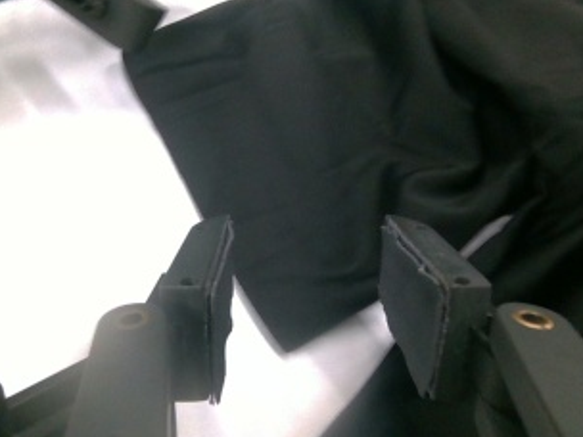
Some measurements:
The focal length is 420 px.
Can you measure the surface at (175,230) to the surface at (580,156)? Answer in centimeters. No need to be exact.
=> 14 cm
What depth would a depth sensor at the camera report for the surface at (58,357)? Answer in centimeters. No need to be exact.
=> Somewhere near 13 cm.
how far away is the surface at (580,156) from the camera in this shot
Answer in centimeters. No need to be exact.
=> 13 cm, roughly.
